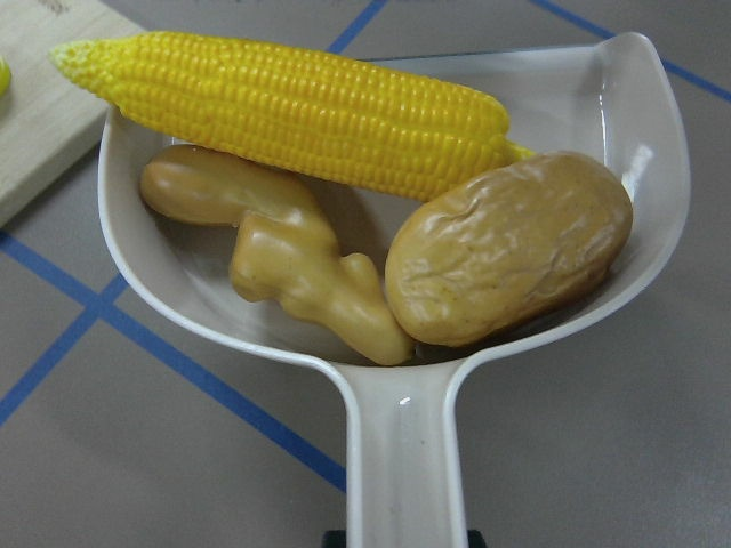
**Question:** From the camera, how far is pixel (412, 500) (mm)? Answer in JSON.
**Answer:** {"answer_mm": 142}

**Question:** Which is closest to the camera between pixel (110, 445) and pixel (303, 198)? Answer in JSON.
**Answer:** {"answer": "pixel (303, 198)"}

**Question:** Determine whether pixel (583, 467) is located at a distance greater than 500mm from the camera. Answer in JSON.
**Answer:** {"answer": false}

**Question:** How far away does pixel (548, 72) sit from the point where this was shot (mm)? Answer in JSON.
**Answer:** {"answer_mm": 247}

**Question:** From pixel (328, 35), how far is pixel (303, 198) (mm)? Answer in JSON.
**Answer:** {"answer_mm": 247}

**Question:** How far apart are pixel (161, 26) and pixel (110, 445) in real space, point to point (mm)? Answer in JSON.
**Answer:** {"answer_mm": 302}

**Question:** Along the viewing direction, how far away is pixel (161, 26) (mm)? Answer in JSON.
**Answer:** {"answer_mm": 397}

